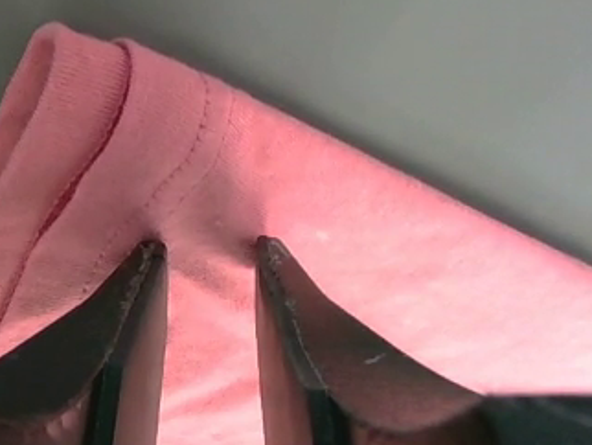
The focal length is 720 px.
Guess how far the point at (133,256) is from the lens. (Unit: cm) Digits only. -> 13.0
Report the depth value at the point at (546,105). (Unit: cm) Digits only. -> 18.0
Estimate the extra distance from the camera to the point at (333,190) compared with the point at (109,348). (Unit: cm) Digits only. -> 6.7
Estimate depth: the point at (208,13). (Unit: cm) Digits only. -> 12.3
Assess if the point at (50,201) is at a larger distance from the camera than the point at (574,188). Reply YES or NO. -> NO
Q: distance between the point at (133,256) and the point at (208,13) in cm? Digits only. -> 4.6
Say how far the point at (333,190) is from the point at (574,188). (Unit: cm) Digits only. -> 8.3
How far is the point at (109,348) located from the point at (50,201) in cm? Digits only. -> 4.5
